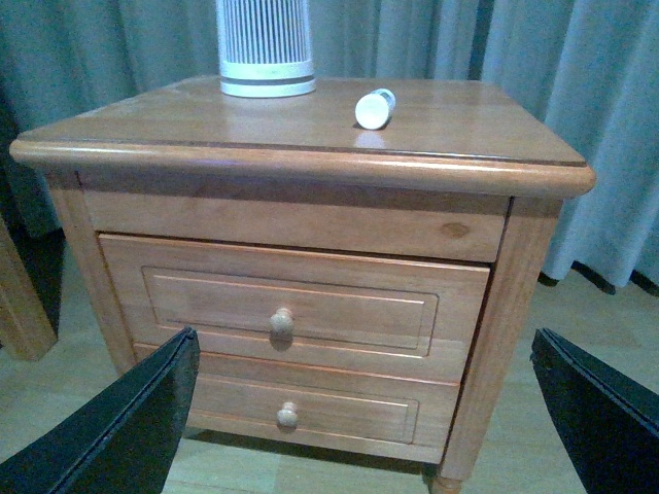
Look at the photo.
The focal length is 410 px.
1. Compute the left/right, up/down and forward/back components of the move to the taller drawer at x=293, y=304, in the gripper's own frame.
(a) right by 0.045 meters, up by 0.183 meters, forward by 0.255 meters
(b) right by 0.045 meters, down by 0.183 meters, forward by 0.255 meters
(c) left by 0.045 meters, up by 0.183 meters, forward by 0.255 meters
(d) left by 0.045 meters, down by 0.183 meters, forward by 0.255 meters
(d)
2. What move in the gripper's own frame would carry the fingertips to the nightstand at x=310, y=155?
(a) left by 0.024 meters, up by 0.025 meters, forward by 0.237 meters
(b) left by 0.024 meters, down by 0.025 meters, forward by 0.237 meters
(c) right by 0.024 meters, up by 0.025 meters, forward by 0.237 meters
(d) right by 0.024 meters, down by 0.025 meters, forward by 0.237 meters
(b)
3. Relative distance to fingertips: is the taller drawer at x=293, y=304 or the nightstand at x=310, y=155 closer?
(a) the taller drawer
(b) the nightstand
(b)
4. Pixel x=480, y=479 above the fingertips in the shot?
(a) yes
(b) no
(b)
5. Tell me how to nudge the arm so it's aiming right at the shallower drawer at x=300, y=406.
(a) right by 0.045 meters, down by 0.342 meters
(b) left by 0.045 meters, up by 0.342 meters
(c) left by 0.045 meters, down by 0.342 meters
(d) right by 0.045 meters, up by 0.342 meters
(c)
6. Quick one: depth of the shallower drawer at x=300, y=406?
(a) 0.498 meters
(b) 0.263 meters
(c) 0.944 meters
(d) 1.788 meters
(a)
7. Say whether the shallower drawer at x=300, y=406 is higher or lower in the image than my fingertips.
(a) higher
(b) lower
(b)
